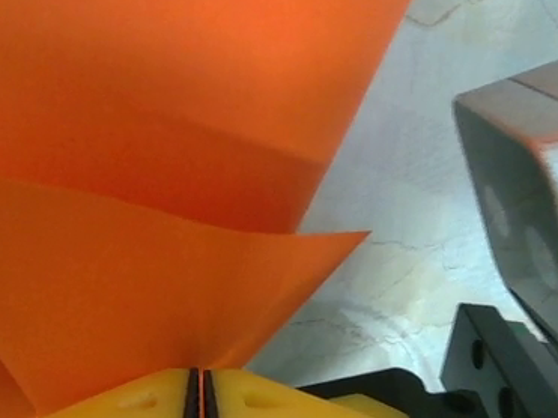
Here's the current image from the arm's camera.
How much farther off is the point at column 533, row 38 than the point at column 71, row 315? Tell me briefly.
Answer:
Looks like 11.4 cm.
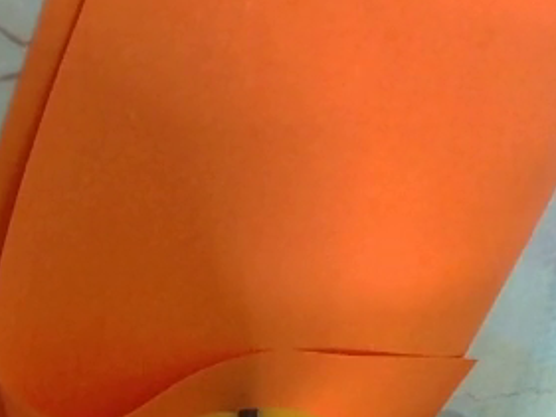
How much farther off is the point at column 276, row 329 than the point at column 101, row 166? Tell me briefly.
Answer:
Looks like 2.7 cm.
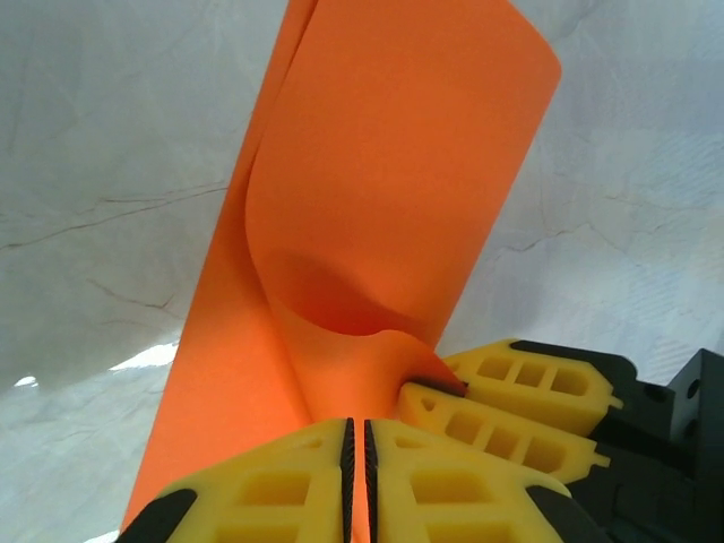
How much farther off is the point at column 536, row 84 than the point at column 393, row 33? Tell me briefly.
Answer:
Looks like 4.1 cm.
